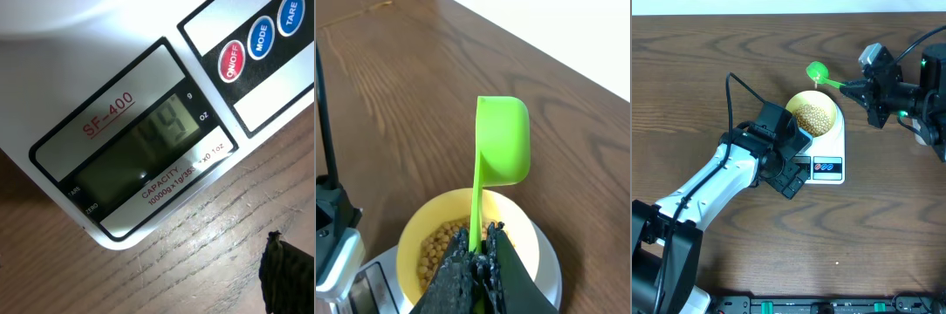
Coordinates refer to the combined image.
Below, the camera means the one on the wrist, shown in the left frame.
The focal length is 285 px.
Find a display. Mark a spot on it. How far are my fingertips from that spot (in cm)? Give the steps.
Where the fingertips would meet: at (128, 257), depth: about 9.5 cm
Display: at (138, 149), depth: about 11.3 cm
Forward = object depth - fingertip depth = 11.3 - 9.5 = 1.8 cm
Right of the fingertips: about 0.4 cm
Down from the fingertips: about -3.7 cm
Distance = sqrt(forward^2 + right^2 + down^2) = sqrt(1.8^2 + 0.4^2 + (-3.7)^2) = 4.1 cm
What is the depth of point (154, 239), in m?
0.142
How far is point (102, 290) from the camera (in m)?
0.145
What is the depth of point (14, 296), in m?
0.141
